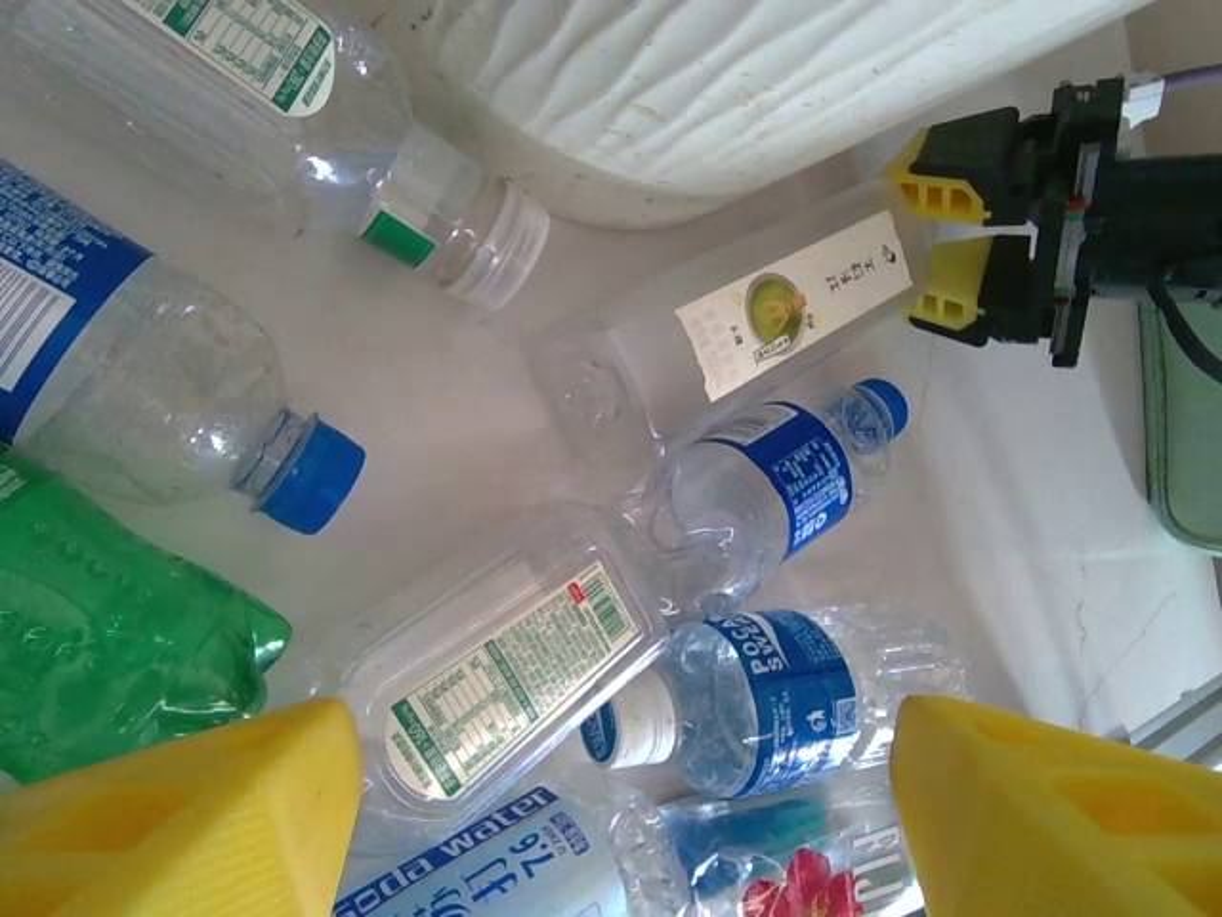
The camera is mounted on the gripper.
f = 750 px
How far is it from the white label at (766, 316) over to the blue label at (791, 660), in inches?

My estimate is 4.7 in.

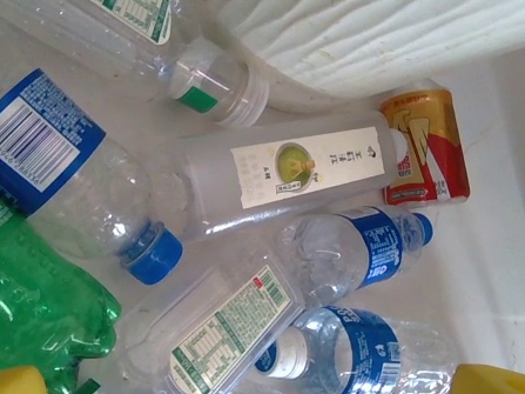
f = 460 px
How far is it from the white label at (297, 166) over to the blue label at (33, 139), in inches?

My estimate is 5.6 in.

